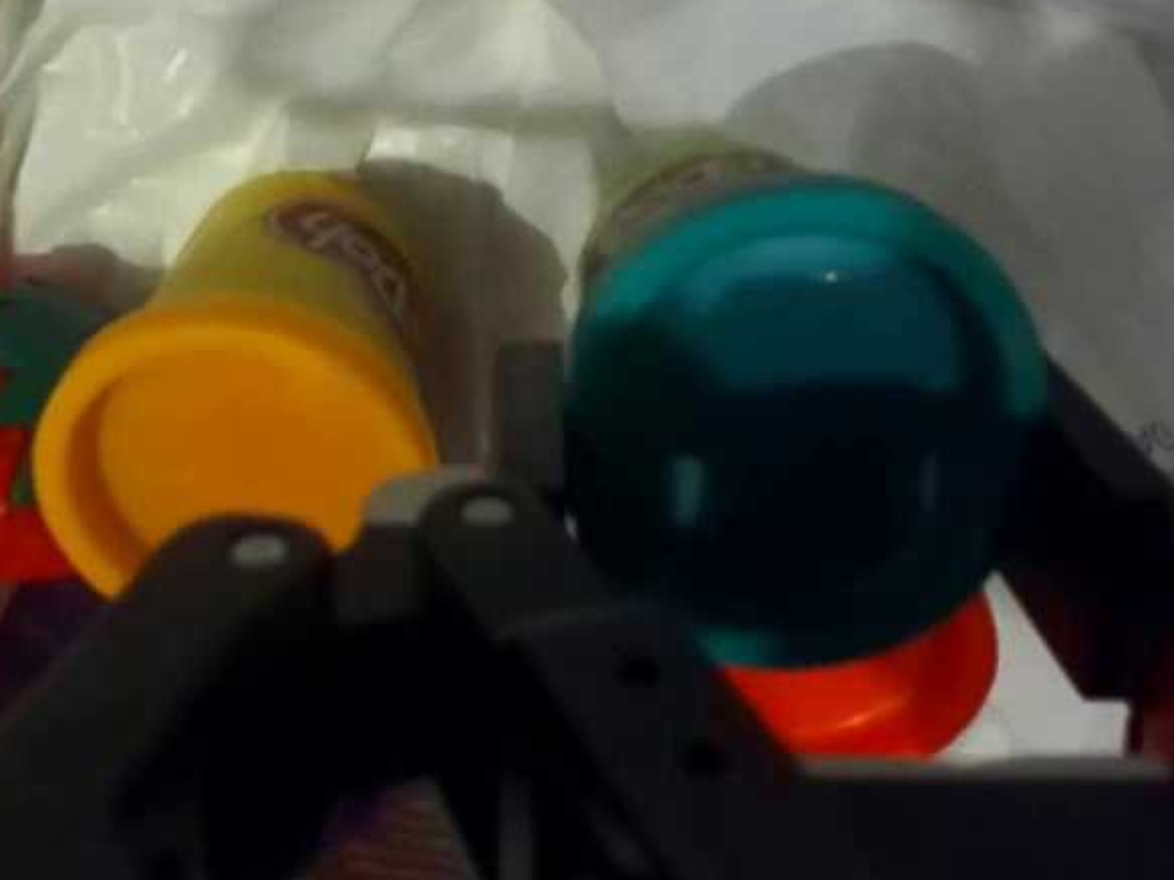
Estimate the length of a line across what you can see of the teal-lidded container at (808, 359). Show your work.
Physical size: about 4.7 cm
Edge pixels: (569, 359), (1013, 482)
Size in the image = sqrt((1013 - 569)^2 + (482 - 359)^2) = 461 px
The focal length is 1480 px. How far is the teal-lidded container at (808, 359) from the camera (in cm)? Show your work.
Depth = focal length * physical size / size in the image = 1480 * 4.7 / 461 = 15.1 cm
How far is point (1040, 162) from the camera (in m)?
0.174
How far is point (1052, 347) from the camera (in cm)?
19.1
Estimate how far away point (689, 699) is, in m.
0.093
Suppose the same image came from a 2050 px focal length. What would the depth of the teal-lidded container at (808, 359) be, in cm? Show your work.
Depth = focal length * physical size / size in the image = 2050 * 4.7 / 461 = 20.9 cm
